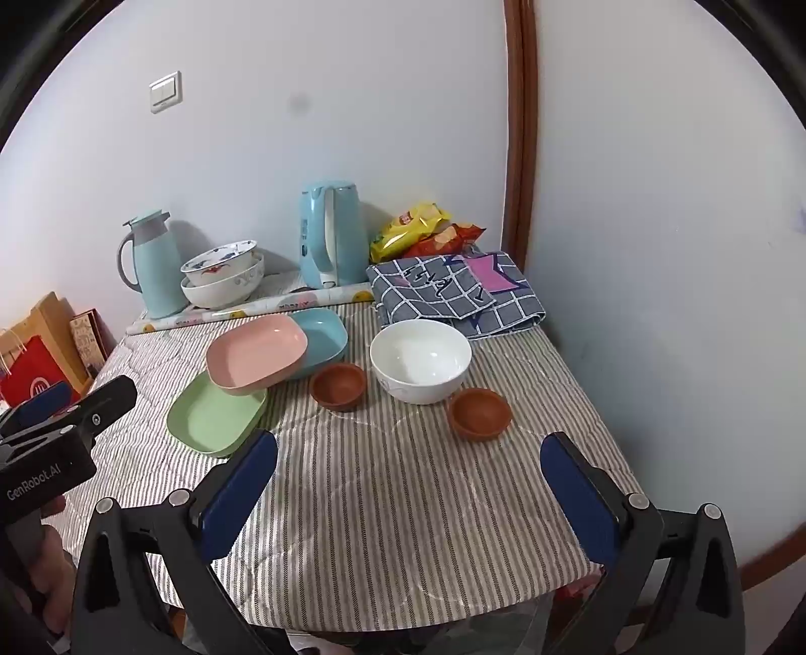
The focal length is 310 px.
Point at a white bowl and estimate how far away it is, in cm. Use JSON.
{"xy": [421, 357], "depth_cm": 41.5}
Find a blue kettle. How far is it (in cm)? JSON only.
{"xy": [334, 242], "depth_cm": 53.1}
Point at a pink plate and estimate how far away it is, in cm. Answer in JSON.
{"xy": [256, 355], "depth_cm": 40.5}
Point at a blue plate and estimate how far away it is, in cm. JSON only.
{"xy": [326, 333], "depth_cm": 48.3}
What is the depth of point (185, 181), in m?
0.509
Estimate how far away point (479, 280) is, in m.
0.518
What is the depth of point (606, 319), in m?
0.469
